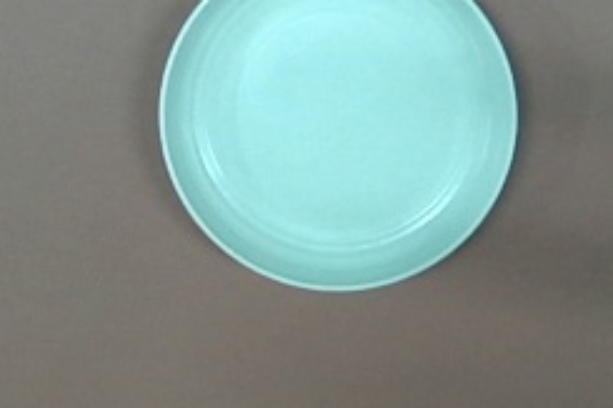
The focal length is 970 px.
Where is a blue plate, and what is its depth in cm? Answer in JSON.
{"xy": [339, 118], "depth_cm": 56.2}
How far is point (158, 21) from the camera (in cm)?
55.3
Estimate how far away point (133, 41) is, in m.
0.555
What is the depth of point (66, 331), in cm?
59.7
